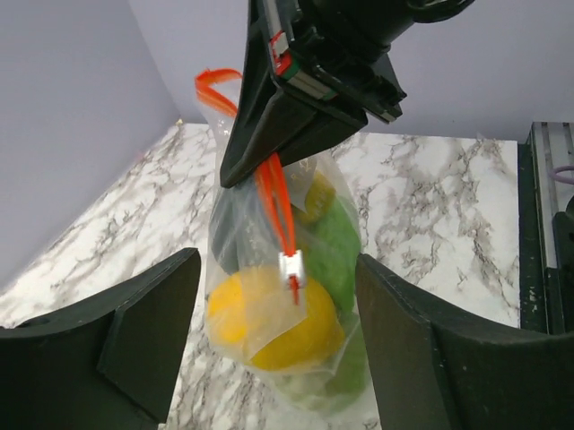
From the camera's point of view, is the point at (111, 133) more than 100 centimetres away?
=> No.
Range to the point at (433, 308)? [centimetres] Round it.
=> Approximately 9 centimetres.
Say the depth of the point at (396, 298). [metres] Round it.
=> Approximately 0.09 metres.
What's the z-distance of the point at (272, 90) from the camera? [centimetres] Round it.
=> Approximately 17 centimetres.
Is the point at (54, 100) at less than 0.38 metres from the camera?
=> No.
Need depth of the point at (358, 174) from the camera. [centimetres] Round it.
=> Approximately 58 centimetres.
